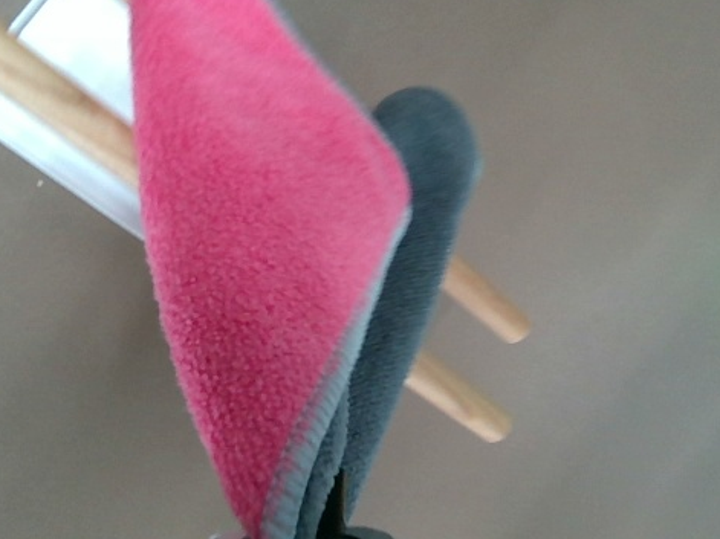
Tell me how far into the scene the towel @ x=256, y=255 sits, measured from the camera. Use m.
0.127 m.

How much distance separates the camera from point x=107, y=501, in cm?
32.0 cm.

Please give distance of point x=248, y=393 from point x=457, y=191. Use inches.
4.0 in.

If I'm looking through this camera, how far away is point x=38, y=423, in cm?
29.6 cm.

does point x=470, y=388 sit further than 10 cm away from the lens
Yes.

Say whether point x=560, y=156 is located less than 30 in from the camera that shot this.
Yes.

